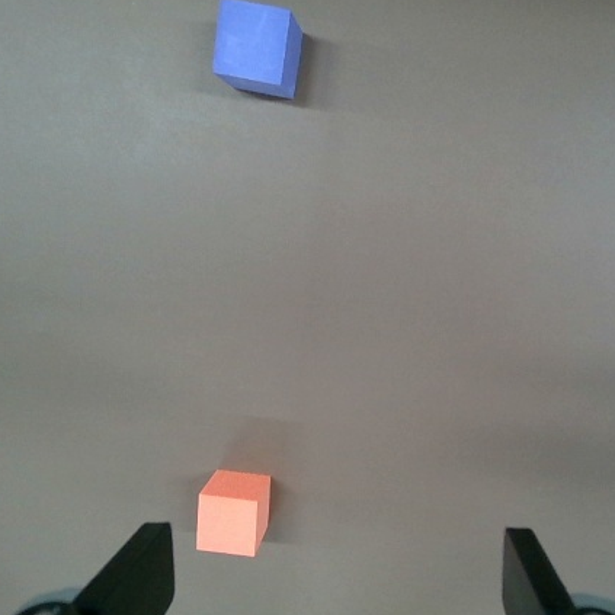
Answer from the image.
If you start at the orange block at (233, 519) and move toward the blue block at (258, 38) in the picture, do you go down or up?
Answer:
Up.
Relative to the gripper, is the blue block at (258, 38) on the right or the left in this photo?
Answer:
Left.
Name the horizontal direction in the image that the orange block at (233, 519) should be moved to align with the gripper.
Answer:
Right.
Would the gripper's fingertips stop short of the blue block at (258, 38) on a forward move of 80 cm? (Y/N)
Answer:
N.
